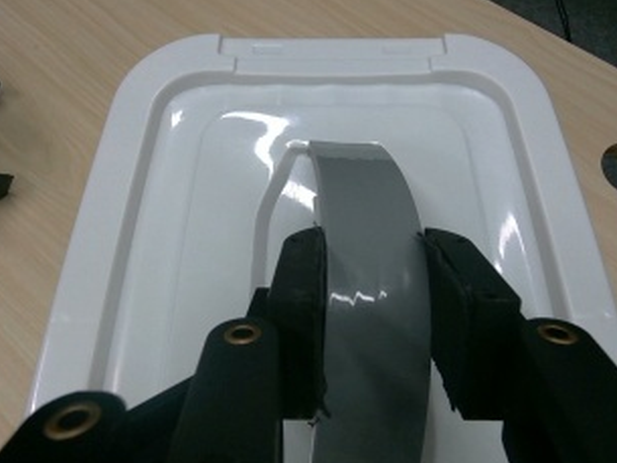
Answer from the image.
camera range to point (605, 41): 1.165 meters.
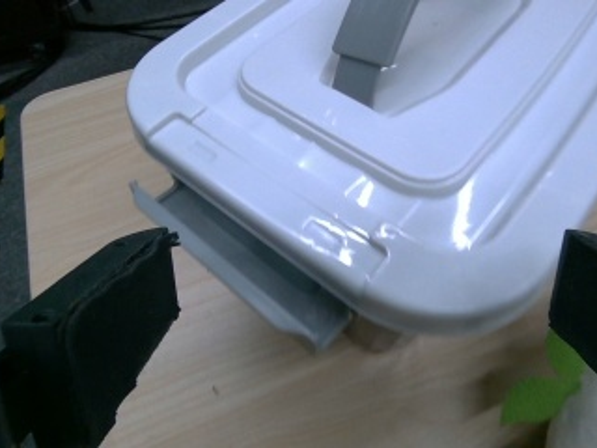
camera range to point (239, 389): 0.225 meters.
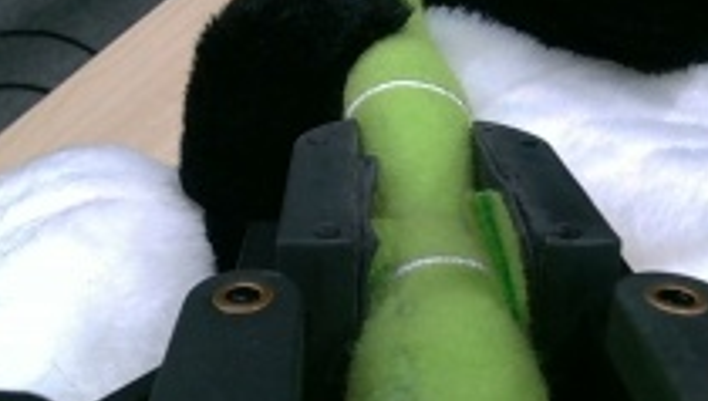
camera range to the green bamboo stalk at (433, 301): 0.080 meters.
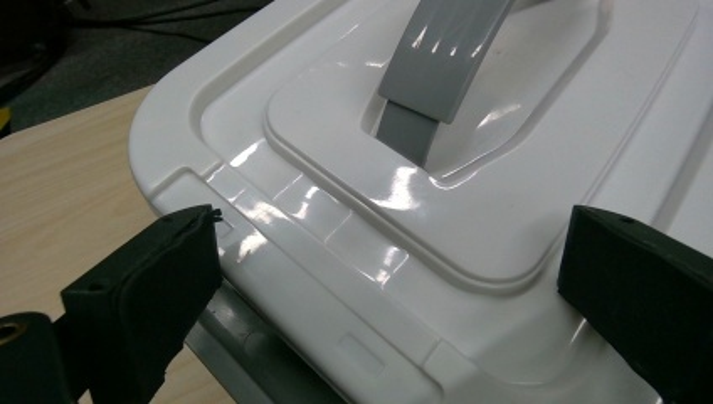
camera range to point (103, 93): 1.167 meters.
